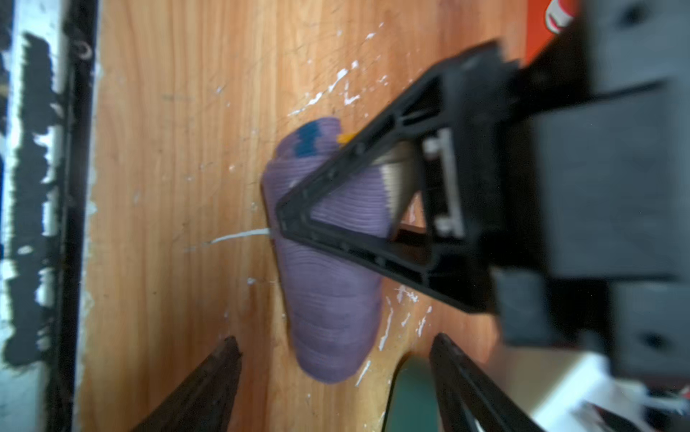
range to point (229, 21) (centimeters)	10.9
depth order point (124, 81) vs point (380, 300) - farther	point (380, 300)
point (126, 410)–point (124, 81) distance (centimeters)	10.9
point (247, 415) depth (from camera) (centimeters)	11.6
range to point (471, 21) (centimeters)	32.6
